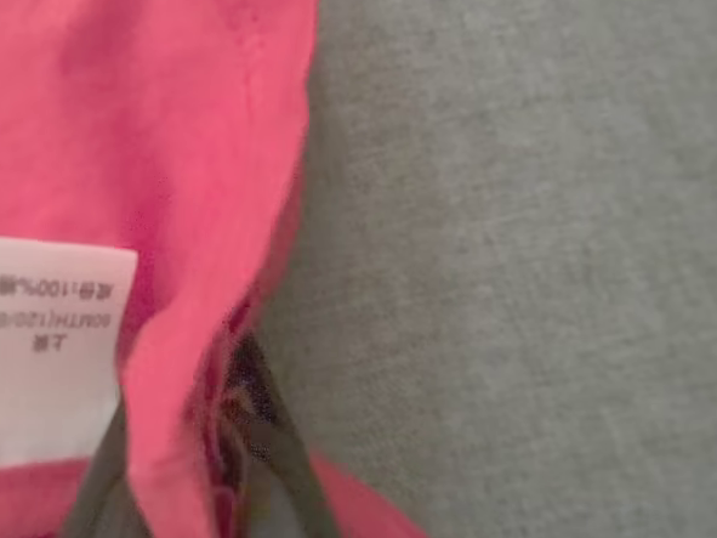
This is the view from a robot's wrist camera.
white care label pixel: (41, 349)
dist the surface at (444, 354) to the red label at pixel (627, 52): Not in frame.
